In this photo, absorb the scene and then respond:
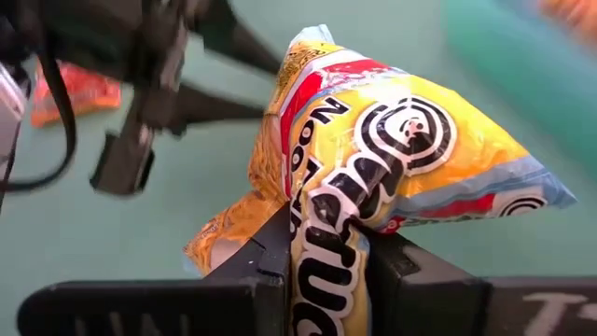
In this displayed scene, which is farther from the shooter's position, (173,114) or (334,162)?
(173,114)

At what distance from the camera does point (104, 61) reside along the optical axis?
0.16 meters

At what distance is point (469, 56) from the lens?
20.1 cm

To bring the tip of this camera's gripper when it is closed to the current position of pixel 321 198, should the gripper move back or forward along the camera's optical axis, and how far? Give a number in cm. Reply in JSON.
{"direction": "back", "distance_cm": 3.7}

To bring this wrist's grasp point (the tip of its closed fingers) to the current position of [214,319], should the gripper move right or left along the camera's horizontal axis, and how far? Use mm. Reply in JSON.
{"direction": "left", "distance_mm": 21}

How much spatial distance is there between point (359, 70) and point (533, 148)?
13.4cm

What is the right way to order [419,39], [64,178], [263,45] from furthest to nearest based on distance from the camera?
[64,178]
[419,39]
[263,45]

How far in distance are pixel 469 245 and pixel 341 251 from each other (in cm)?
12.5

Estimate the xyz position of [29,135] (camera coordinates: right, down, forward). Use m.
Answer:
(-0.348, -0.043, 0.393)

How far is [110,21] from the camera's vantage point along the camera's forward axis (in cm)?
14.7

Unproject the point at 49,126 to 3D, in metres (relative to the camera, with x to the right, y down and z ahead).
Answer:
(-0.318, -0.054, 0.388)

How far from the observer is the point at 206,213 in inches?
9.45

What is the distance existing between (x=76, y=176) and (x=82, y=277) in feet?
0.41

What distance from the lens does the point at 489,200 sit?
0.07 m

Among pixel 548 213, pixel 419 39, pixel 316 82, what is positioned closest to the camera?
pixel 316 82

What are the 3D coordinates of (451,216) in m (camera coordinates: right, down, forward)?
(0.039, 0.012, 0.077)

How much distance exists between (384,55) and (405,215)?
197 mm

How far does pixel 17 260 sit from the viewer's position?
0.993 ft

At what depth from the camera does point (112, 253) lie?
260mm

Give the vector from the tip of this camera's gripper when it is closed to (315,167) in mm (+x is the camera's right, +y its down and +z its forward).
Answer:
(-6, -19, -31)

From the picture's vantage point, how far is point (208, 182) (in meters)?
0.25

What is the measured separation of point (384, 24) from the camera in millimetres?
255

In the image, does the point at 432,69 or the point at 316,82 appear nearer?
the point at 316,82

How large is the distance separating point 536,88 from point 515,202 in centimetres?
11.9

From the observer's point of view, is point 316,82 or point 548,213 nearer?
point 316,82

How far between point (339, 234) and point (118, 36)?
0.15m

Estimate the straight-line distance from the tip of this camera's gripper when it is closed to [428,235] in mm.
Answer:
90
